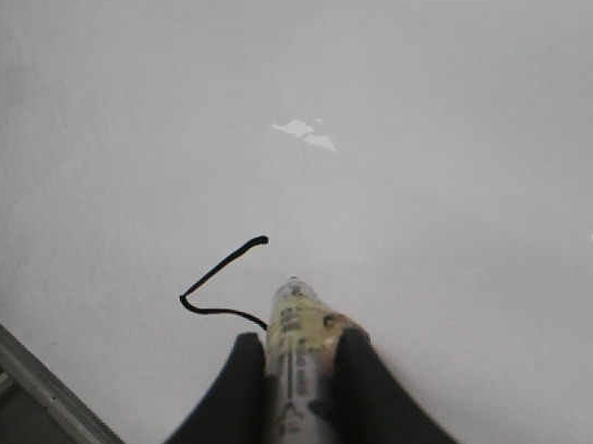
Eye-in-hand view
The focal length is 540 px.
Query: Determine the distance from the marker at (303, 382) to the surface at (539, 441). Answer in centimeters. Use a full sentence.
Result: In the real scene, the marker at (303, 382) and the surface at (539, 441) are separated by 10.6 centimeters, point to point.
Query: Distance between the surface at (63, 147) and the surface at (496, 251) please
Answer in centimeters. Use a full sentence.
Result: Between the surface at (63, 147) and the surface at (496, 251), the distance is 22.3 centimeters.
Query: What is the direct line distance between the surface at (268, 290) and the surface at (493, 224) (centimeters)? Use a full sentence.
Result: The vector from the surface at (268, 290) to the surface at (493, 224) has a length of 9.1 centimeters.
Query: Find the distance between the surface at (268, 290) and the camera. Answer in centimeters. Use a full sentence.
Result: The estimated depth of the surface at (268, 290) from the camera is 21.5 centimeters.
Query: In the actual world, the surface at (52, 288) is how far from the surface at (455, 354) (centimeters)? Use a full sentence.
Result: The Euclidean distance from the surface at (52, 288) to the surface at (455, 354) measures 22.0 centimeters.
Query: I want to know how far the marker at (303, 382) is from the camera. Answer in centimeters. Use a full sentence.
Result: The marker at (303, 382) lies at roughly 9.3 centimeters from the camera.
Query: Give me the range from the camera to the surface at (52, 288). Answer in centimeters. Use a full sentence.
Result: In camera coordinates, the surface at (52, 288) has a depth of 29.5 centimeters.
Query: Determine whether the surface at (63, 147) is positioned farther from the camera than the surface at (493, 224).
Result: Yes.
